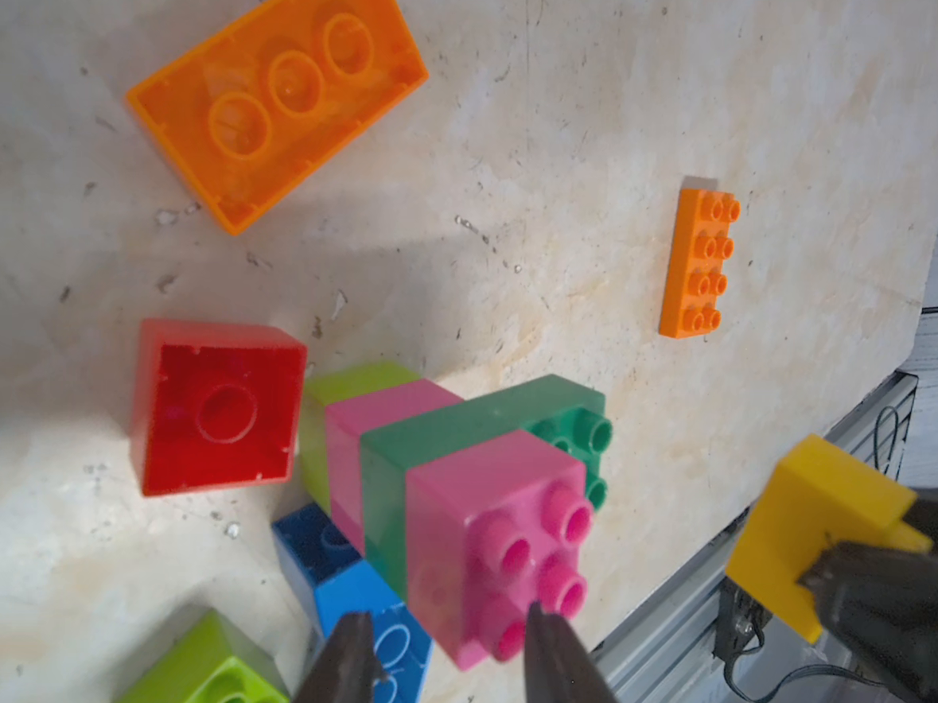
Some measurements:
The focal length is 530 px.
Which side of the orange brick @ (284, 87), right or left in the image, would need padding to protect it from a sideways knock against the pink square brick @ (501, 514)?
Right
If the image were flipped vertically, which would be further left, the pink square brick @ (501, 514) or the orange brick @ (284, 87)?
The orange brick
